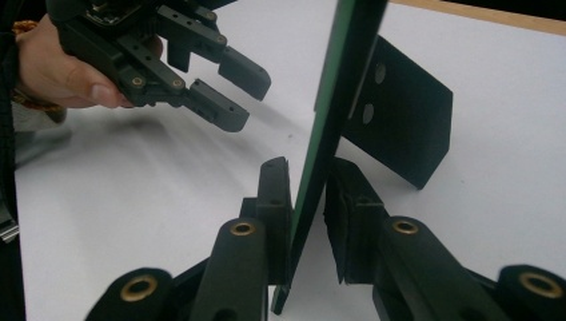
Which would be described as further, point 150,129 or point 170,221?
point 150,129

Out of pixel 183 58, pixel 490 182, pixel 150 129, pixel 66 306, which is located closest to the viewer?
pixel 66 306

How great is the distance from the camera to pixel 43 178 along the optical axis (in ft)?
0.801

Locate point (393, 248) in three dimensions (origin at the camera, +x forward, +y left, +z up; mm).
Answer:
(63, -24, -19)

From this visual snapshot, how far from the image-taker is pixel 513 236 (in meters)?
0.161

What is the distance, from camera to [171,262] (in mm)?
175

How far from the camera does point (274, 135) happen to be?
9.75 inches

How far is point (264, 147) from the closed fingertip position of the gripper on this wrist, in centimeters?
12.9

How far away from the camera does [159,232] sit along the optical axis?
0.192 meters

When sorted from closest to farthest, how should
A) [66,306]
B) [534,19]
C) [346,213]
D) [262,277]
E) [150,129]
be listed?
[262,277]
[346,213]
[66,306]
[150,129]
[534,19]

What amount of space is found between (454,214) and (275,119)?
0.157 metres

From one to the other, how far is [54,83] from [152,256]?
0.140 meters

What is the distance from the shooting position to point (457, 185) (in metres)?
0.189

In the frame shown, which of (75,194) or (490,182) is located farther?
(75,194)

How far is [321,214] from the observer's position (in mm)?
186

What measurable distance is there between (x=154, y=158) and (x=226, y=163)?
0.217 ft

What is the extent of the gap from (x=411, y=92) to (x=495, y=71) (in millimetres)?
168

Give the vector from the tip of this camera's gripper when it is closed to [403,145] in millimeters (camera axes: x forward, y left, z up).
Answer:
(59, -63, 16)

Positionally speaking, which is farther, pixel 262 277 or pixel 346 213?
pixel 346 213

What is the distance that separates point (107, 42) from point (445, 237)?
9.23 inches

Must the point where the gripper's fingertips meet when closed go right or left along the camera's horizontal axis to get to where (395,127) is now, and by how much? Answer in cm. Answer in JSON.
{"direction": "right", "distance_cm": 5.6}

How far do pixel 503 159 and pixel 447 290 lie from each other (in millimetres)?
195

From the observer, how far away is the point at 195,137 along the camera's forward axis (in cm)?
25.9

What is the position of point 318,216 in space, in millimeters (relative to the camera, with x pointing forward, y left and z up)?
(186, -23, -36)

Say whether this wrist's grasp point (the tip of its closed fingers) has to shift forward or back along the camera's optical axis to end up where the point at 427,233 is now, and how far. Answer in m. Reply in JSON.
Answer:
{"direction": "back", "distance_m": 0.047}

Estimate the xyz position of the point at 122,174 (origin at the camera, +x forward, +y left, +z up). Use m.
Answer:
(0.236, 0.131, -0.012)

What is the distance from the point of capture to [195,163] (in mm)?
234
